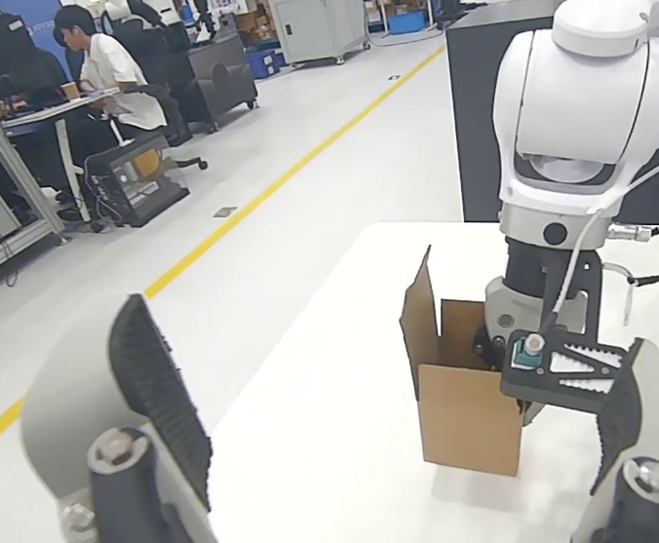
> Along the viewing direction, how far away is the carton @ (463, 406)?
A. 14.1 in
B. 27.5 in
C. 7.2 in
A
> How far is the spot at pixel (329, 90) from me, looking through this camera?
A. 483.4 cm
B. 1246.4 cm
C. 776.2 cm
A
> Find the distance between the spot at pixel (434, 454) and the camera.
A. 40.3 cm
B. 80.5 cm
A
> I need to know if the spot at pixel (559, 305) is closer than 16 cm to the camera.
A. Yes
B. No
B
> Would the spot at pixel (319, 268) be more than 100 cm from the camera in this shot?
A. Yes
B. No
A
